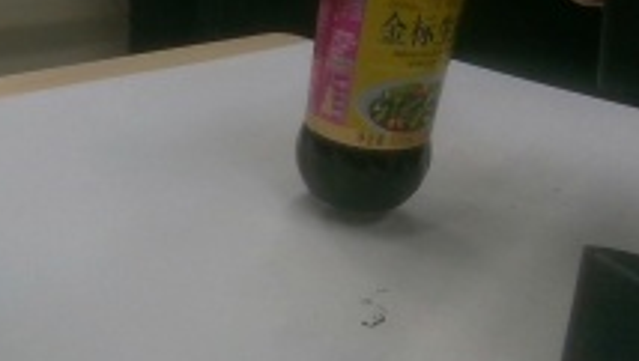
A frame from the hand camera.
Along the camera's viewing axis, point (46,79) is 0.53m out.
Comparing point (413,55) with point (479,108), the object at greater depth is point (479,108).
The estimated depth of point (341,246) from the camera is 0.32m.
